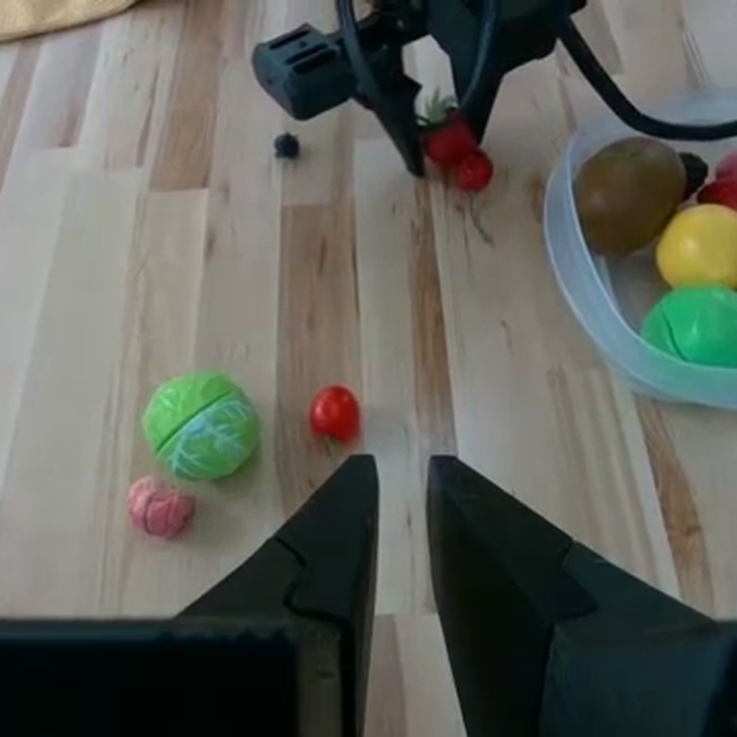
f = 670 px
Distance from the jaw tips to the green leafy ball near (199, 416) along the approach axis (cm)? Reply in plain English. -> The fingertips would draw even with the green leafy ball near (199, 416) after a forward move of 16.0 centimeters.
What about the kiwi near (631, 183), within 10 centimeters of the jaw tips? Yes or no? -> no
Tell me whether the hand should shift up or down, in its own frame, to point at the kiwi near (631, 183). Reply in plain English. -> In the gripper frame, the vertical direction toward the kiwi near (631, 183) is up.
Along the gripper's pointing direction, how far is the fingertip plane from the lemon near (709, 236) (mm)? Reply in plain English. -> The fingertips would draw even with the lemon near (709, 236) after a forward move of 216 millimeters.
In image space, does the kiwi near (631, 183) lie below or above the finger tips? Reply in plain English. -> The kiwi near (631, 183) appears above the finger tips in the image.
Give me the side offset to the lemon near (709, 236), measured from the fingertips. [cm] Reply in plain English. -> I need to move sideways to line up with the lemon near (709, 236), and the move is 15.6 centimeters right.
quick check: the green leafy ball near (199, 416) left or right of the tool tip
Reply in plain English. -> Horizontally, the green leafy ball near (199, 416) is offset from the gripper to the left.
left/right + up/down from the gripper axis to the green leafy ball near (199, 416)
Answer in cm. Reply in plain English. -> To line the gripper up with the green leafy ball near (199, 416) in its own frame, it should move 7.6 centimeters left and 5.7 centimeters down.
